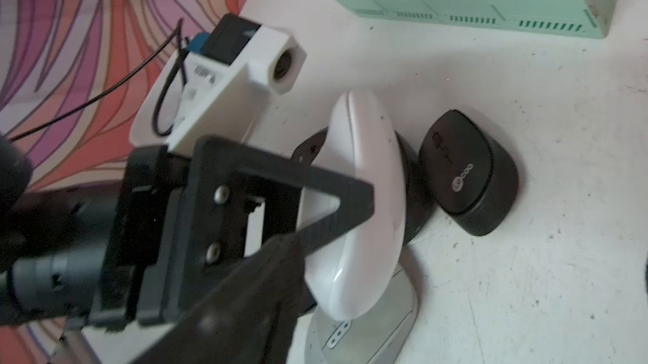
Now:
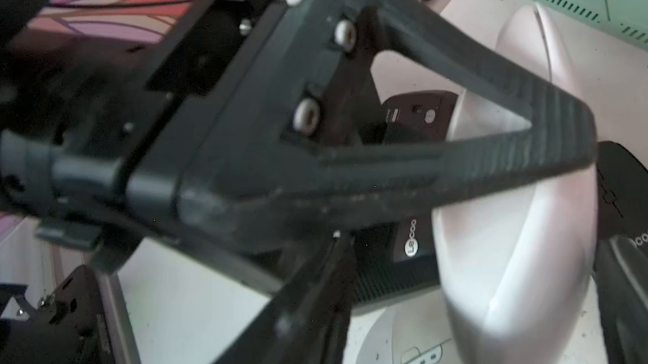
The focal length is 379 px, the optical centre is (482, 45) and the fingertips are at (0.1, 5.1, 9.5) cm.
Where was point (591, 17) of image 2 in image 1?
[429, 17]
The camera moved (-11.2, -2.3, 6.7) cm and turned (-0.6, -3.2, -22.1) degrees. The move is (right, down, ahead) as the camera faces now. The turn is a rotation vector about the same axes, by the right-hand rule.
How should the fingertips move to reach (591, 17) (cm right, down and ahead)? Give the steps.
Match in image 1: (429, 17)
Lens distortion: small
Without the rotation = (429, 17) rotated by (0.6, 3.2, 22.1) degrees = (465, -1)
Shift in x = 465 - 591 = -126 px
Pixels from centre = 465 - 482 = -17 px
Depth = (focal length · move right - pixels from centre · move ahead) / shift = (379 · (-11.2) - (-17) · 6.7) / (-126) = (-4244.8 - (-113.9)) / (-126) = -4130.9 / (-126) = 32.8 cm
Right of the camera = (x - centre x) · depth / focal length = (591 - 482) · 32.8 / 379 = 9.4 cm
Down from the camera = (y - centre y) · depth / focal length = (17 - 45) · 32.8 / 379 = -2.4 cm
From the fingertips = (right, down, depth) - fingertips = (9.4, -2.4, 32.8) - (0.1, 5.1, 9.5) = (9.3, -7.5, 23.3) cm
Is that point where the fingertips would close? no
